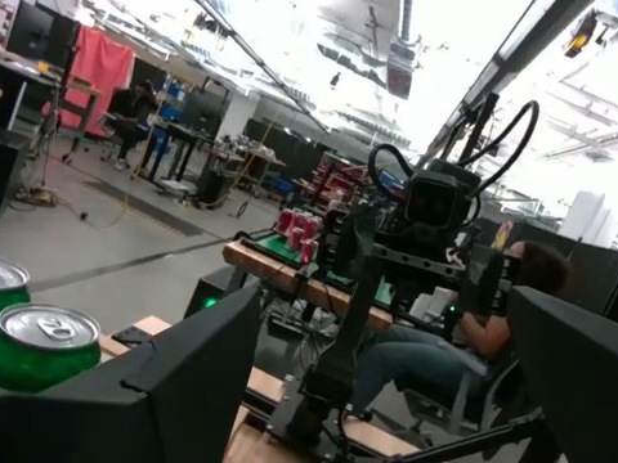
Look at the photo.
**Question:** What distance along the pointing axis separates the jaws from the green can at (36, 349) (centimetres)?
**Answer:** 9.8 centimetres

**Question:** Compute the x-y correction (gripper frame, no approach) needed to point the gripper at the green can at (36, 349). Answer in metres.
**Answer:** 0.186 metres to the left, 0.084 metres down

